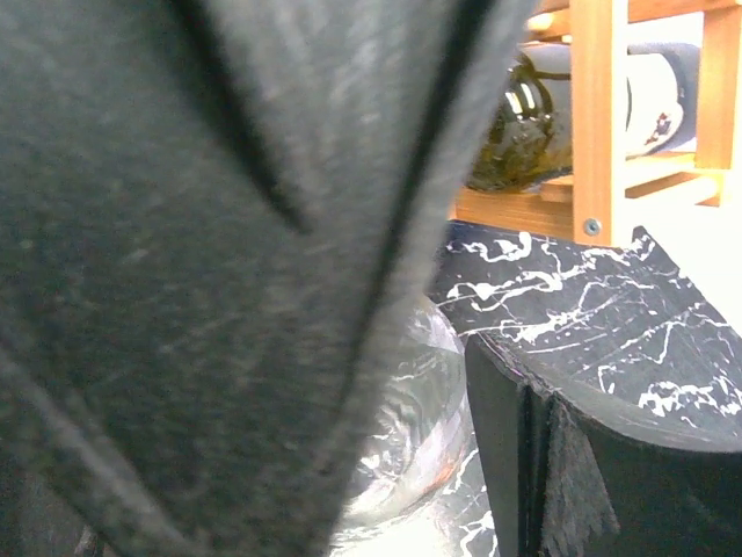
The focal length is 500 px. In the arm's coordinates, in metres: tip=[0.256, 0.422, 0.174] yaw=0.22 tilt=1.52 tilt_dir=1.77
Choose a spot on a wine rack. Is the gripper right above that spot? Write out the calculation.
Wine rack: pixel (586, 208)
Going straight down, the gripper lands at: (248, 486)
Error right in the picture ≈ 0.117 m
Error up in the picture ≈ 0.085 m
Picture right, in the arm's axes = (cos(yaw), sin(yaw)) = (cos(0.22), sin(0.22)) = (0.976, 0.218)
Picture up, in the arm's axes = (-sin(yaw), cos(yaw)) = (-0.218, 0.976)
Move = error right · picture right + error up · picture up = 0.117 · (0.976, 0.218) + 0.085 · (-0.218, 0.976) = (0.096, 0.108) m
Goal = tip + move = (0.256, 0.422) + (0.096, 0.108) = (0.352, 0.530) m
Distance to move = √(0.096² + 0.108²) = 0.144 m
Lined up (within 0.02 m)? 0.144 ≥ 0.02, so no
